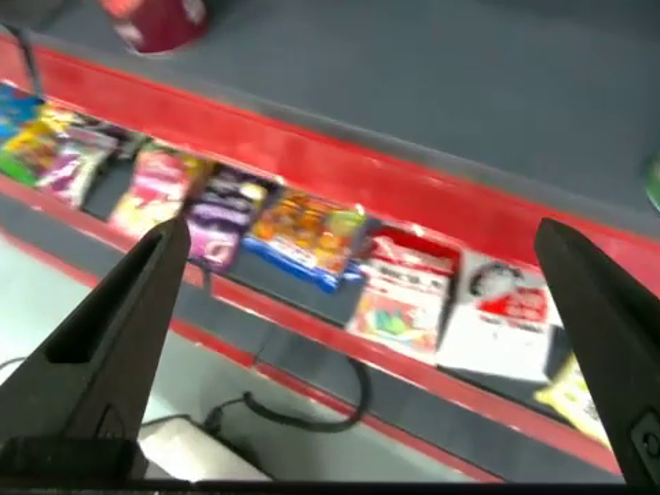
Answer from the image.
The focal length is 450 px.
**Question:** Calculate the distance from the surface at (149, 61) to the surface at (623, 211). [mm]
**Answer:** 300 millimetres

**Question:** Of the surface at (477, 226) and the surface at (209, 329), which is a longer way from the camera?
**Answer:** The surface at (209, 329)

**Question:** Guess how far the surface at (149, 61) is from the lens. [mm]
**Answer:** 308 millimetres

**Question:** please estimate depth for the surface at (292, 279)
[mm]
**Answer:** 672 millimetres

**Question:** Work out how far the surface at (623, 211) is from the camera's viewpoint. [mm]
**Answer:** 225 millimetres

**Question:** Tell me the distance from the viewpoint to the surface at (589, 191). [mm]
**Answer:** 231 millimetres

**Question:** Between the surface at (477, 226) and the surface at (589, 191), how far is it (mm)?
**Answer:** 57 millimetres

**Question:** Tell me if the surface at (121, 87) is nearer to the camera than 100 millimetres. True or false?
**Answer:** False

